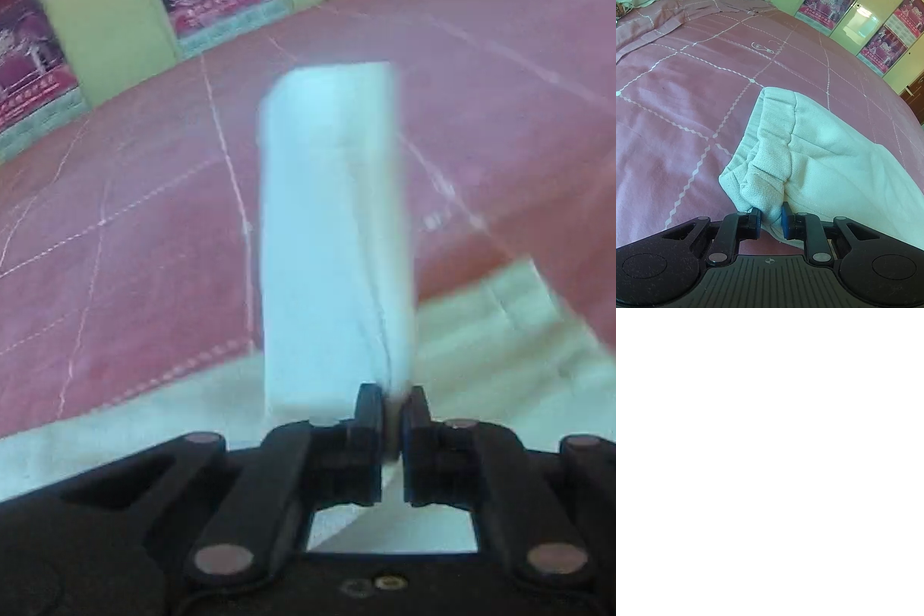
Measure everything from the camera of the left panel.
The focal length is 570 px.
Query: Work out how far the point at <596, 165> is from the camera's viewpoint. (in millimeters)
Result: The depth is 303 millimeters.
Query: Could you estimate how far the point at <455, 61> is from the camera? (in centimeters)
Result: It's about 51.9 centimeters away.
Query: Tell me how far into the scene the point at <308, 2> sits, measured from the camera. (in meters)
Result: It's roughly 1.725 meters from the lens.
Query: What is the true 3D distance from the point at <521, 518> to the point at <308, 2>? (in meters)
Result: That's roughly 1.970 meters.
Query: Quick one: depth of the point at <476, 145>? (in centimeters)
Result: Close to 37.8 centimeters.
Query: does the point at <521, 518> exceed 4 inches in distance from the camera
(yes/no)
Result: No
